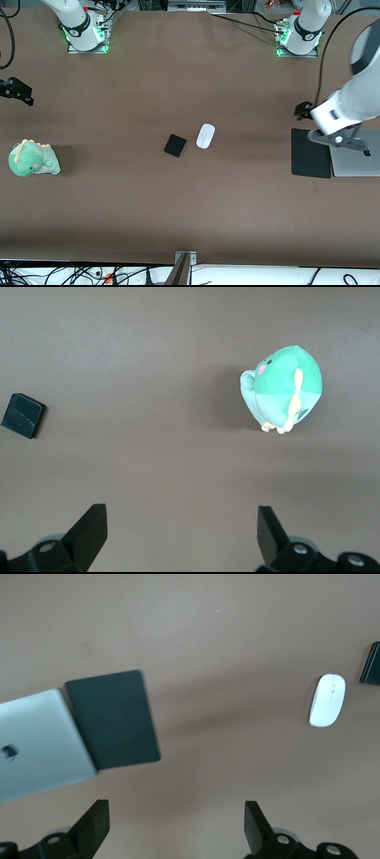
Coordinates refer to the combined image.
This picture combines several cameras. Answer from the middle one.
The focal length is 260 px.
Can the hand, opened 3 centimetres, get around the phone at (23, 415)?
No.
How far back from the lens is the phone at (23, 415), in cm?
Around 56.3 centimetres.
